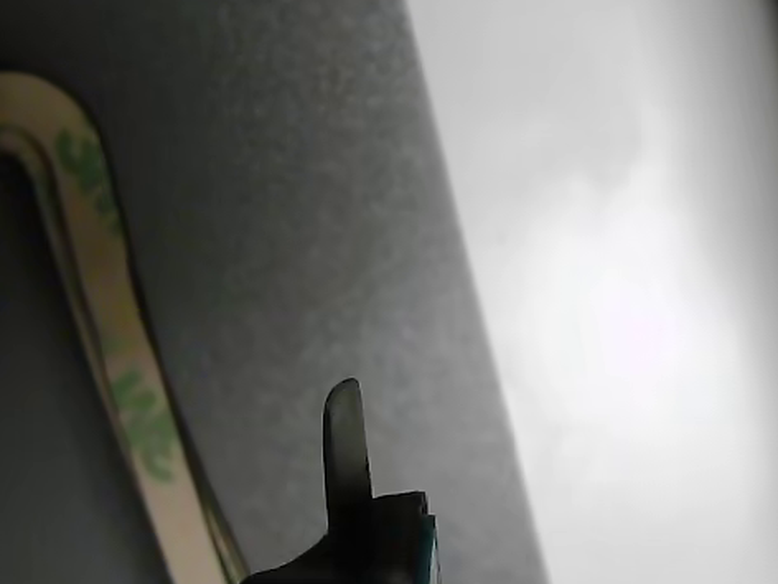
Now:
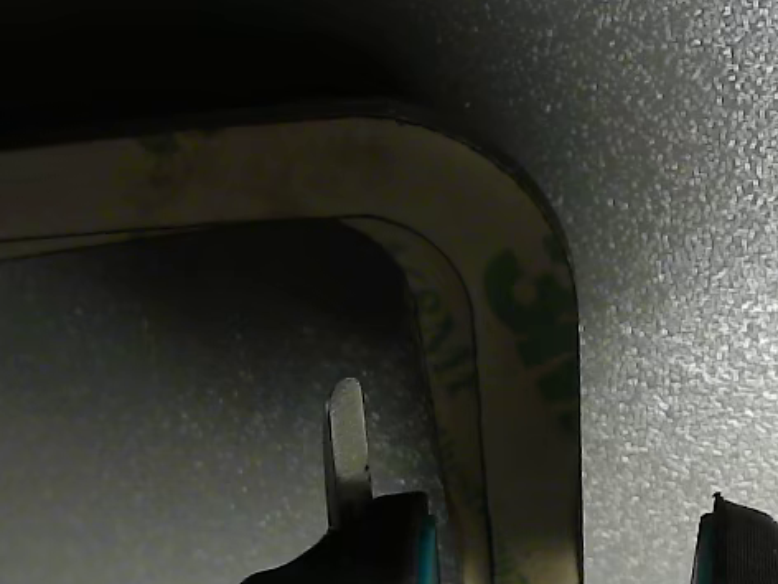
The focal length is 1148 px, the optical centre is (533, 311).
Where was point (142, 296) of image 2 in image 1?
out of view
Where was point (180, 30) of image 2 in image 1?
out of view
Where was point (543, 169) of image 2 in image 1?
[114, 120]
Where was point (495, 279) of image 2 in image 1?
[63, 149]
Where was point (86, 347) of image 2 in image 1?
out of view
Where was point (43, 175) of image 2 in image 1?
out of view
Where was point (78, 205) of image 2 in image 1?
out of view
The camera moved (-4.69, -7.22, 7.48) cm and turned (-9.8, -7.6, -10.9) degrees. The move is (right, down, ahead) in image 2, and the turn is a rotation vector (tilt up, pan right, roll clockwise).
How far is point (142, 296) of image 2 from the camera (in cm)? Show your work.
Same point in image 1: out of view, so can't triangulate
Depth by eye ~ 14.9 cm
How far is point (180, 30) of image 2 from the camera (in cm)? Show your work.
Same point in image 1: out of view, so can't triangulate
Depth by eye ~ 13.2 cm
